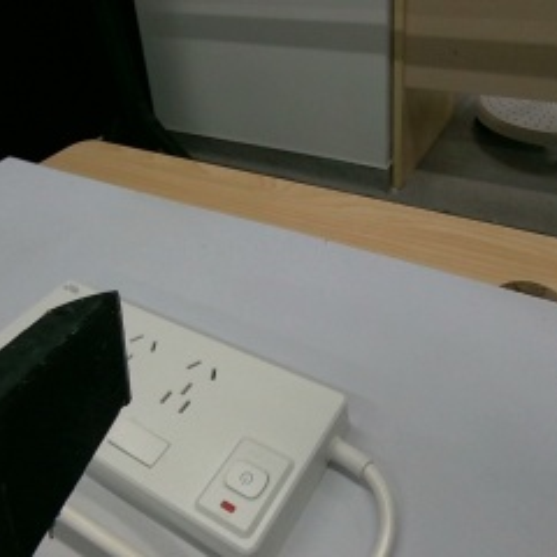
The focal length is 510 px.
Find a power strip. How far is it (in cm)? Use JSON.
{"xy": [212, 456], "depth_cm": 23.0}
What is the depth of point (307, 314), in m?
0.329
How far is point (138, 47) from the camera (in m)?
1.589
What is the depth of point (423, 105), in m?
1.555
